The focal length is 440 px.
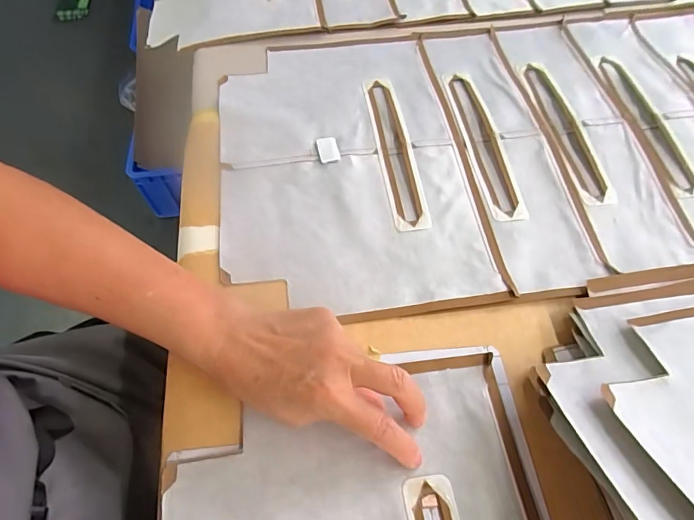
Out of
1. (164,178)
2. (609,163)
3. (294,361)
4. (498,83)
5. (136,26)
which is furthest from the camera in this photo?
(136,26)

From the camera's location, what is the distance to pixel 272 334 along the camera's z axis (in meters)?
0.288

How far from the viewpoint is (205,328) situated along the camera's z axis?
0.285 m

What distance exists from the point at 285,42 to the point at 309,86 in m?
0.087

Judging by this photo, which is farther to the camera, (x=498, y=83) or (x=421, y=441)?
(x=498, y=83)

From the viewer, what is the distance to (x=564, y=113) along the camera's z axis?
46.0 cm

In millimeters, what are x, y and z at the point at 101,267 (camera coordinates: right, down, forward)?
(-161, 5, 277)

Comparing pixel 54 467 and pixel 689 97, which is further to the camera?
pixel 689 97

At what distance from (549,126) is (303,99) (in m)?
0.250

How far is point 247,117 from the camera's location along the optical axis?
0.449 m

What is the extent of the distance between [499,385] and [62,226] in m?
0.326

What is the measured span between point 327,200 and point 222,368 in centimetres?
18.4

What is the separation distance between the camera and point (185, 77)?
4.578ft

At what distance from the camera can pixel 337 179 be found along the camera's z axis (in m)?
0.409

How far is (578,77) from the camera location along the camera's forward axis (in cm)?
48.3

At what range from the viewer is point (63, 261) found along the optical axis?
0.884 feet

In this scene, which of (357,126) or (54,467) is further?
(357,126)

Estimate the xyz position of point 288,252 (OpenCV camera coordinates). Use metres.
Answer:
(-0.052, -0.007, 0.378)

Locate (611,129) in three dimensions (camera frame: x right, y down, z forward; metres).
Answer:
(0.261, -0.130, 0.448)

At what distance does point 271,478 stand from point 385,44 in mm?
470

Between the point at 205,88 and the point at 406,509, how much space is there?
0.472 metres

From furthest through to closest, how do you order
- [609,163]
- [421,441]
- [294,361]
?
1. [609,163]
2. [421,441]
3. [294,361]

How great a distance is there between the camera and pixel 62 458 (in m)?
0.291
